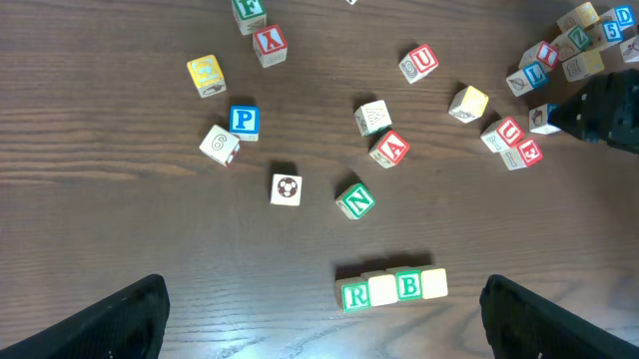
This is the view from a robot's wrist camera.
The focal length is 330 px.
How far into the scene is the block at (205, 70), counting from the camera?
339 millimeters

How far into the scene is the red-lettered cube at (391, 148), counting from the camera?
367 millimeters

Test: the red-lettered cube at (391, 148) width greater than 80 millimeters? (Y/N)
N

The block at (205, 70) — how wide is it in reality?
30 millimeters

